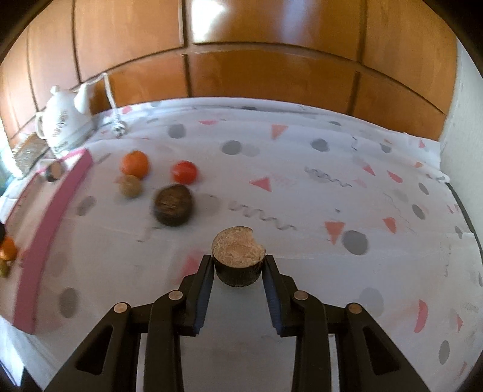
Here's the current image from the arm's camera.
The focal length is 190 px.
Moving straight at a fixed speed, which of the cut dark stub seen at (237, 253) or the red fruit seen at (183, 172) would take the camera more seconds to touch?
the red fruit
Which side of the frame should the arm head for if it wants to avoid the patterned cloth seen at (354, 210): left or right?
left
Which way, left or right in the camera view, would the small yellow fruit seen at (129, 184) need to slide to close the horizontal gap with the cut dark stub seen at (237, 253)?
right
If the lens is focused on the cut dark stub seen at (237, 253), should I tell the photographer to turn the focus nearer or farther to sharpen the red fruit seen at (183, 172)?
farther
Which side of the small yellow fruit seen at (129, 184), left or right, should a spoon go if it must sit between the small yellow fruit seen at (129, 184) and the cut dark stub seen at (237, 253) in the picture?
right
